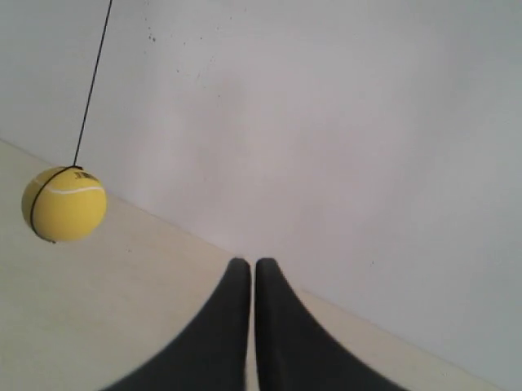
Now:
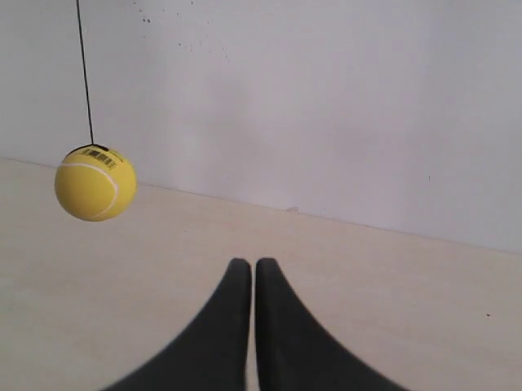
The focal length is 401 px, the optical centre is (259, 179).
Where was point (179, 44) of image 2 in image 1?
[178, 70]
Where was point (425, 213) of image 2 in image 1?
[362, 291]
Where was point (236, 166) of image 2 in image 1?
[198, 198]
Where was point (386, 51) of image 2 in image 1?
[365, 137]
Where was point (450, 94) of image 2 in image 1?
[411, 192]
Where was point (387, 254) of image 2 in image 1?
hidden
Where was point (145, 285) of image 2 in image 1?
[77, 302]
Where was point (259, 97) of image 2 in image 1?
[240, 141]
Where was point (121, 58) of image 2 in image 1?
[116, 64]
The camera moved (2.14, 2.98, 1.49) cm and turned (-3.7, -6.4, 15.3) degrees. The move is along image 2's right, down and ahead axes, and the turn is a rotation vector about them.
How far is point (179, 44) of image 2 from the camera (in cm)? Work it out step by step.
Same point in image 1: (178, 70)
Lens distortion: small
With the camera's turn undone = (178, 70) rotated by (3.7, 6.4, -15.3) degrees = (193, 64)
Shift in y = 64 - 44 = 20 px
Pixels from centre = 64 - 179 = -115 px
Depth = (focal length * move down - pixels from centre * move ahead) / shift = (401 * 2.98 - (-115) * 1.49) / 20 = (1194.98 - (-171.35)) / 20 = 1366.33 / 20 = 68.3 cm
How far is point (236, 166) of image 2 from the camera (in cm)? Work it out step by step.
Same point in image 1: (198, 198)
Lens distortion: small
With the camera's turn undone = (198, 198) rotated by (3.7, 6.4, -15.3) degrees = (246, 182)
Shift in y = 182 - 166 = 16 px
Pixels from centre = 182 - 179 = 3 px
Depth = (focal length * move down - pixels from centre * move ahead) / shift = (401 * 2.98 - 3 * 1.49) / 16 = (1194.98 - 4.47) / 16 = 1190.51 / 16 = 74.4 cm
